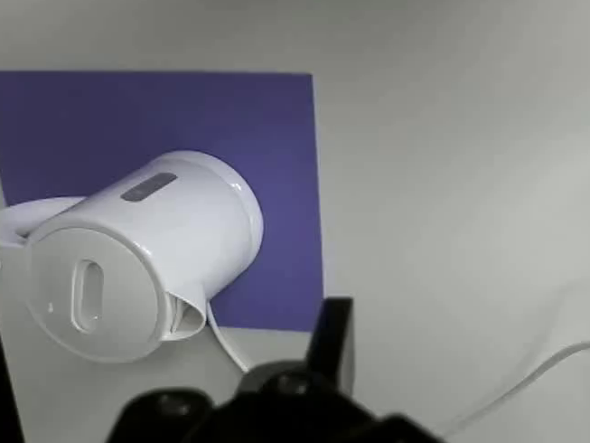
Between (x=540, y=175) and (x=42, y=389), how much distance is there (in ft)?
2.024

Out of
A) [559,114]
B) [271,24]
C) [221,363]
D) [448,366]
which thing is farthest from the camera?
[221,363]

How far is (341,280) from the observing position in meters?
0.666

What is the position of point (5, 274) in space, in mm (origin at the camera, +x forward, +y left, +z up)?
(589, 232, -44)

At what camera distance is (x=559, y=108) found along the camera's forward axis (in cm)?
55.1

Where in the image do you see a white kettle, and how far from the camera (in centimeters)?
[136, 259], 53.4 centimeters

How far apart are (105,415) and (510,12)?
2.063 feet

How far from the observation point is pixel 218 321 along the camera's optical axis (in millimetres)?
723

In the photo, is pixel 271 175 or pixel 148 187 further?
pixel 271 175

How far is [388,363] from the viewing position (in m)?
0.683

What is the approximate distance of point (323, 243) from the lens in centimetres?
65.8

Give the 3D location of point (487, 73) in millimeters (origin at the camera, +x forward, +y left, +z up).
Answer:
(560, -166, 128)

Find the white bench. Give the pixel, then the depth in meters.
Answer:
(480, 122), 0.575 meters

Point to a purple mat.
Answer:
(272, 122)

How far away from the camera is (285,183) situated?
2.127 ft

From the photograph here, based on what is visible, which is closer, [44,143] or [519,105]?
[519,105]

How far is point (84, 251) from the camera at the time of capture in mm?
544

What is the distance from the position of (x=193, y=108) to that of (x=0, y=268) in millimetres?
213

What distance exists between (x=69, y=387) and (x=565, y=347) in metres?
0.561

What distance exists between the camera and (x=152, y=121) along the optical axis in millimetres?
667
